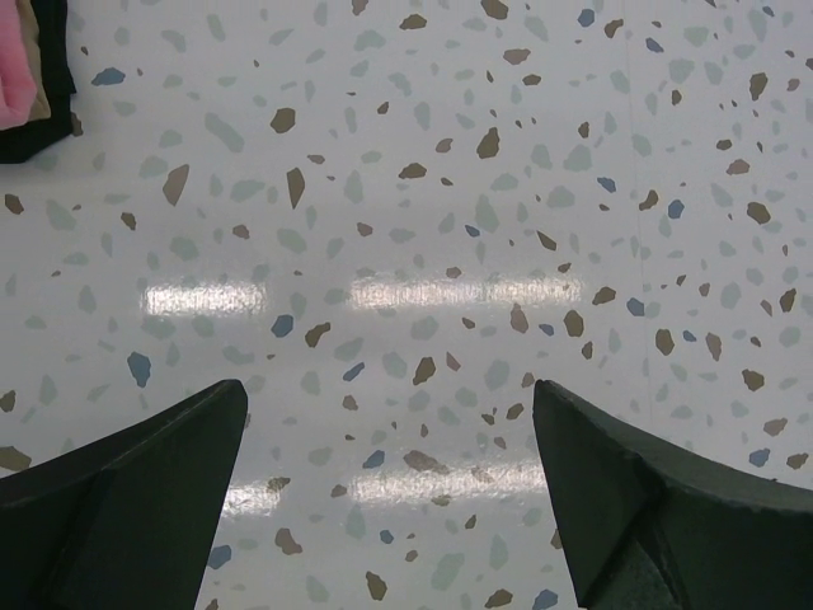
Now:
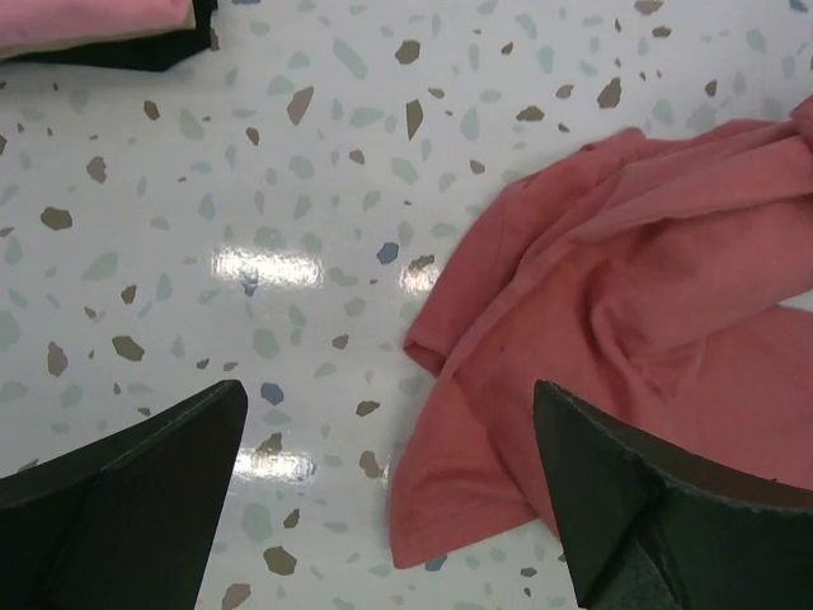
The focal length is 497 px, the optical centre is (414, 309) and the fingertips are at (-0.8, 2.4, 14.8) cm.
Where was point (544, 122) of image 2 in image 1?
[427, 178]
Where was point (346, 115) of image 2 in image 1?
[225, 190]
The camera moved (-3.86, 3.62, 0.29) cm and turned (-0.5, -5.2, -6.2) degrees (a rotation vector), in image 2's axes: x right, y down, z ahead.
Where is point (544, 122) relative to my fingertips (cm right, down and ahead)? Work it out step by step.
Match in image 1: (427, 178)
Lens distortion: small
Corrected for the turn = (427, 178) rotated by (0.5, 5.2, 6.2) degrees = (487, 177)
Disparity in x = 487 - 544 = -57 px
Pixels from centre = 487 - 414 = 73 px
Depth = (focal length · move right - pixels from centre · move ahead) / disparity = (497 · (-3.86) - 73 · 0.29) / (-57) = (-1918.42 - 21.17) / (-57) = -1939.59 / (-57) = 34.0 cm
Right of the camera = (x - centre x) · depth / focal length = (544 - 414) · 34.0 / 497 = 8.9 cm
Down from the camera = (y - centre y) · depth / focal length = (122 - 309) · 34.0 / 497 = -12.8 cm
Offset = (right, down, depth) - fingertips = (8.9, -12.8, 34.0) - (-0.8, 2.4, 14.8) = (9.7, -15.2, 19.2) cm
If I closed now, would that point be between the fingertips? no
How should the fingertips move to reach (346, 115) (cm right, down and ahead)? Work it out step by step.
Match in image 1: (225, 190)
Lens distortion: small
Corrected for the turn = (225, 190) rotated by (0.5, 5.2, 6.2) degrees = (288, 172)
Disparity in x = 288 - 346 = -58 px
Pixels from centre = 288 - 414 = -126 px
Depth = (focal length · move right - pixels from centre · move ahead) / disparity = (497 · (-3.86) - (-126) · 0.29) / (-58) = (-1918.42 - (-36.54)) / (-58) = -1881.88 / (-58) = 32.4 cm
Right of the camera = (x - centre x) · depth / focal length = (346 - 414) · 32.4 / 497 = -4.4 cm
Down from the camera = (y - centre y) · depth / focal length = (115 - 309) · 32.4 / 497 = -12.6 cm
Offset = (right, down, depth) - fingertips = (-4.4, -12.6, 32.4) - (-0.8, 2.4, 14.8) = (-3.6, -15.0, 17.6) cm
If I closed now, would that point be between the fingertips? no
